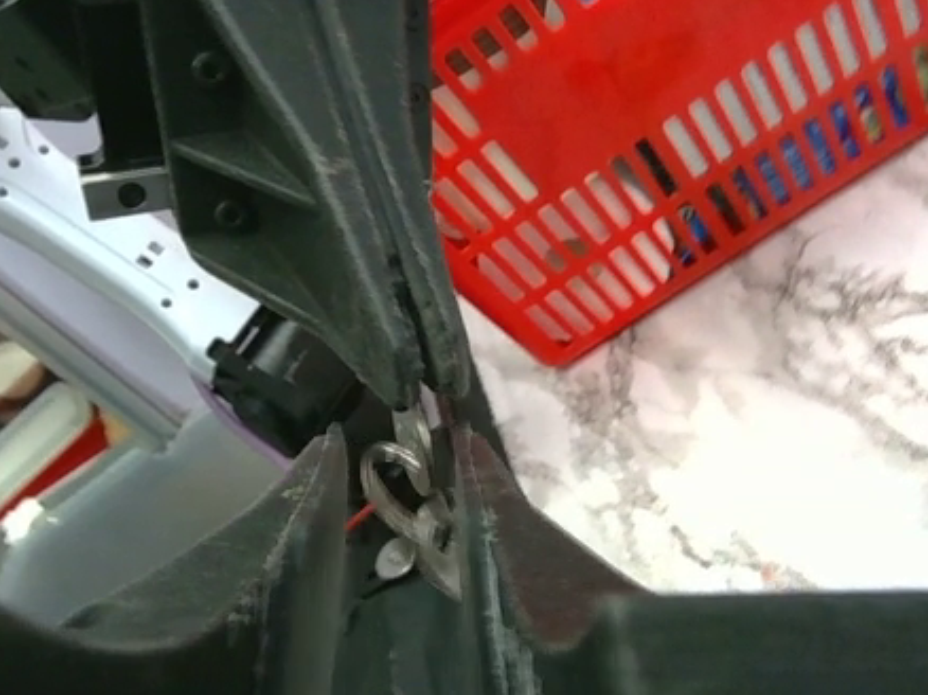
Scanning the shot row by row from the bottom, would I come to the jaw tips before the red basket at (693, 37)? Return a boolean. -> true
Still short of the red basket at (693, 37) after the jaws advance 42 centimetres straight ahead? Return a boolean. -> false
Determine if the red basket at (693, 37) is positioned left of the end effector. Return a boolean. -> false
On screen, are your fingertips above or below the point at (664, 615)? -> above
